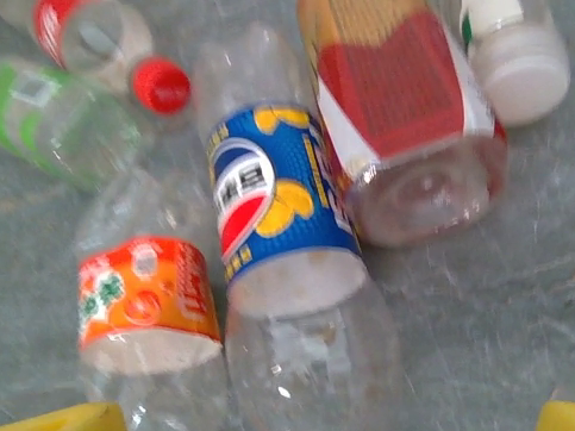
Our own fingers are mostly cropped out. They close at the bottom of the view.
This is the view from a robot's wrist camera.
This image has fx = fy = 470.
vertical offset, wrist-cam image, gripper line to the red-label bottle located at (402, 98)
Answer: Should be 1.9 inches up.
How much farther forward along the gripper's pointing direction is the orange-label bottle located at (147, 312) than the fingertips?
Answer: Close to 3.2 inches.
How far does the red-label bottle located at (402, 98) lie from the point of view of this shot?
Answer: It's 6.8 inches away.
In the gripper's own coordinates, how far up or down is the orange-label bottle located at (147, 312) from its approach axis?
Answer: The gripper's vertical error to the orange-label bottle located at (147, 312), expressed in its own frame, is 1.1 inches down.
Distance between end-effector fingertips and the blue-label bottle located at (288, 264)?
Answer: It's 3.1 inches.
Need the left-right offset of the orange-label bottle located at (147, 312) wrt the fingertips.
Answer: Roughly 2.8 inches to the left for the orange-label bottle located at (147, 312).
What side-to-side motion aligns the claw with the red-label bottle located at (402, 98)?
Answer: Something like 1.1 inches to the right.
